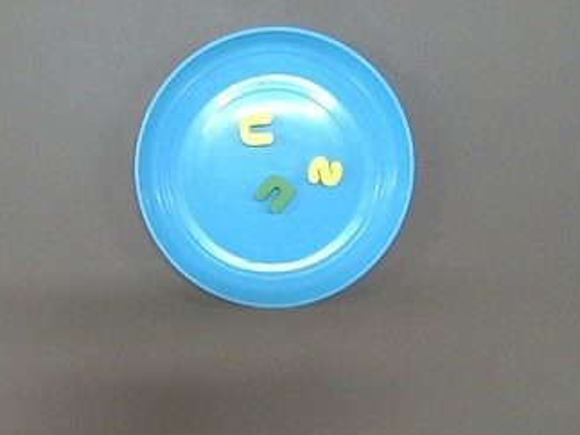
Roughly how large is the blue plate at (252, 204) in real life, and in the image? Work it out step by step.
Physical size ≈ 19.6 cm
Edge pixels: (175, 266), (372, 69)
Apparent size = √((372 − 175)² + (266 − 69)²) = 279 px
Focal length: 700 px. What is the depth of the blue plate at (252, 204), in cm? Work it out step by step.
Distance = focal length × physical size ÷ apparent size = 700 × 19.6 ÷ 279 = 49.2 cm
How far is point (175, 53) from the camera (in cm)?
50.3
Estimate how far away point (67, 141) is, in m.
0.51
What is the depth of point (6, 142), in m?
0.51
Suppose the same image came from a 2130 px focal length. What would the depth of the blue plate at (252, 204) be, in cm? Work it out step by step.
Distance = focal length × physical size ÷ apparent size = 2130 × 19.6 ÷ 279 = 149.6 cm
